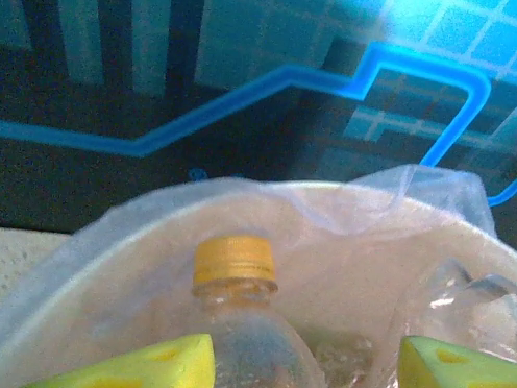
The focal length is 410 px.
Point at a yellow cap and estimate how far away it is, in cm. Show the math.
Pixel: (222, 258)
Edge pixels: (232, 235), (234, 276)
Size in pixels = sqrt((234 - 232)^2 + (276 - 235)^2) = 41 px
Actual size ≈ 1.6 cm
Distance = focal length * actual size / size in pixels = 410 * 1.6 / 41 = 16.0 cm
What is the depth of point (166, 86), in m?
0.300
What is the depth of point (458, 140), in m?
0.369
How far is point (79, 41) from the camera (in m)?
0.266
